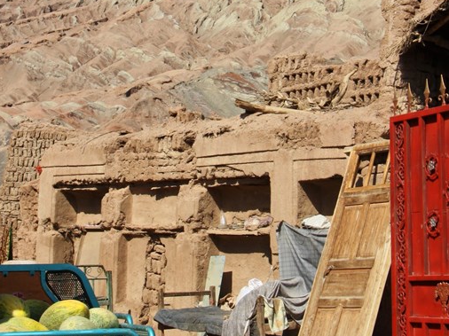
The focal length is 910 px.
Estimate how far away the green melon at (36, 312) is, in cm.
694.1
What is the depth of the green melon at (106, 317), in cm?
666.0
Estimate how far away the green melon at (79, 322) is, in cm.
627.7
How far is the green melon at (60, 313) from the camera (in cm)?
652.0
